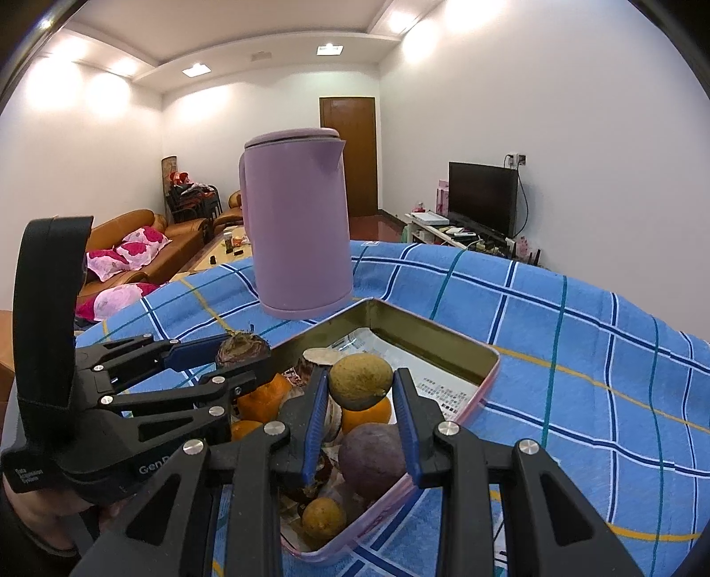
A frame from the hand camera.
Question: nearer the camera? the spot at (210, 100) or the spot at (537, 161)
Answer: the spot at (537, 161)

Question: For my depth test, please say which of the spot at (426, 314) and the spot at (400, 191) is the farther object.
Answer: the spot at (400, 191)

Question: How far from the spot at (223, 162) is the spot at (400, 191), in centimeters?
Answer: approx. 270.1 centimeters

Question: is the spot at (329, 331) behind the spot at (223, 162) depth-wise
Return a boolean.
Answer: false

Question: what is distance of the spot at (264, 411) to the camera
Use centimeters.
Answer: approx. 17.2 centimeters

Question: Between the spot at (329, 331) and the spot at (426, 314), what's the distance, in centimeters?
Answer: approx. 13.2 centimeters

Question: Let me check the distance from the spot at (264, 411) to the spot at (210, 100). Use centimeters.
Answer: approx. 473.5 centimeters

